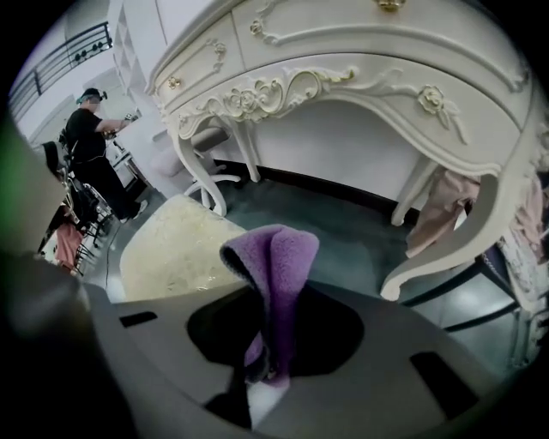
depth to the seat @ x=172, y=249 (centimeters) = 17.2
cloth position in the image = x=276, y=258
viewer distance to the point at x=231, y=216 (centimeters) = 82.3
